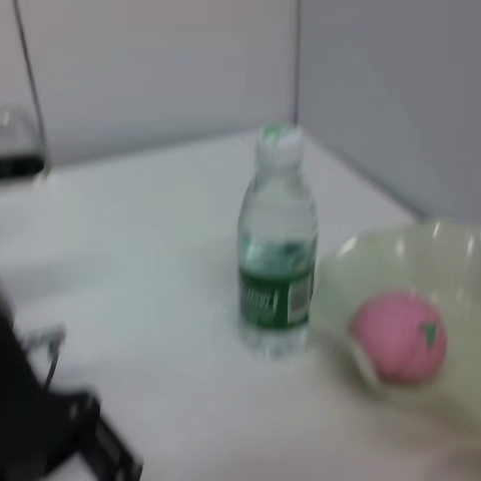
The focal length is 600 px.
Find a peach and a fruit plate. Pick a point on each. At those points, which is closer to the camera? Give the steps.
Peach: pixel (400, 337), depth ~ 43.3 cm
Fruit plate: pixel (455, 251), depth ~ 52.8 cm
Comparison: 43.3 < 52.8
Closer: peach
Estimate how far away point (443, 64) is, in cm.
57.2
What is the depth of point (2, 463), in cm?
29.2
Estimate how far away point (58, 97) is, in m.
0.81
